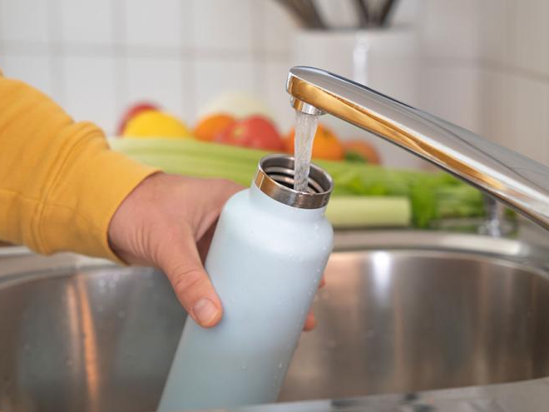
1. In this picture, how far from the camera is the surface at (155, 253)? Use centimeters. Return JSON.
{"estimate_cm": 107.3}
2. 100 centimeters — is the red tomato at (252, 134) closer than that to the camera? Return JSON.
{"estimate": false}
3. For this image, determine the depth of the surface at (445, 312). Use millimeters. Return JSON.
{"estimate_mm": 1290}
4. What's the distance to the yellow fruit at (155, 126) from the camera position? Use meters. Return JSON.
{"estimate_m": 1.645}
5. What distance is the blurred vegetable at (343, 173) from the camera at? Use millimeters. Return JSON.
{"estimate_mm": 1448}
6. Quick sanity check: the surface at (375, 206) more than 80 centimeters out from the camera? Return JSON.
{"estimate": true}
